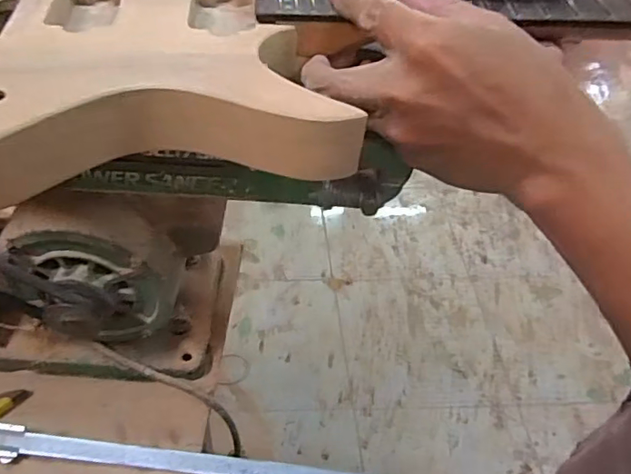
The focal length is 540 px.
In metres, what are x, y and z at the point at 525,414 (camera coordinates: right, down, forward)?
(0.492, 0.423, 1.292)

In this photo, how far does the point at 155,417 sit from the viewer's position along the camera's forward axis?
467 millimetres

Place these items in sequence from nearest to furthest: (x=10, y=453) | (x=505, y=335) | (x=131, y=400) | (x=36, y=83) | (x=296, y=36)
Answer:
(x=36, y=83), (x=296, y=36), (x=10, y=453), (x=131, y=400), (x=505, y=335)

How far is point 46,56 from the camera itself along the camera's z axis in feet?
0.927

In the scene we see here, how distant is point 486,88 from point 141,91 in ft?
0.562

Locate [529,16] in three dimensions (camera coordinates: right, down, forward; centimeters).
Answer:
(12.8, -13.2, 35.0)

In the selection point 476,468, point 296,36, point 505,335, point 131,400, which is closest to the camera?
point 296,36

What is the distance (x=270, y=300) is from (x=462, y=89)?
1222 mm

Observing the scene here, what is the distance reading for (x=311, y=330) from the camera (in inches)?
55.06

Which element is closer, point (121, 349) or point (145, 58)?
point (145, 58)

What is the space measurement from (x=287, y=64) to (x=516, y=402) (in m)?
1.198

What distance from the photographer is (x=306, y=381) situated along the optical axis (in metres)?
1.301

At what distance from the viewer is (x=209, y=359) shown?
0.508m

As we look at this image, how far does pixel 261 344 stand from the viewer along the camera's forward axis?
1.361 meters

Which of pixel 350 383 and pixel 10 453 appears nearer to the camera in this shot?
pixel 10 453

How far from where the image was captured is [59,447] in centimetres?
42.4

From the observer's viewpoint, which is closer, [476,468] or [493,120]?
[493,120]

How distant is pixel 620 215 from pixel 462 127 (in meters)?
0.086

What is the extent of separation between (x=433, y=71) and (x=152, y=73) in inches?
5.58

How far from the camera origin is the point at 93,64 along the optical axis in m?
0.282

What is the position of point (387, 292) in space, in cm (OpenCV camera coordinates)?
(19.3, 15.8, 150.3)

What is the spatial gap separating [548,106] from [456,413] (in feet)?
3.703

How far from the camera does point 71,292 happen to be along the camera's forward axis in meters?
0.389
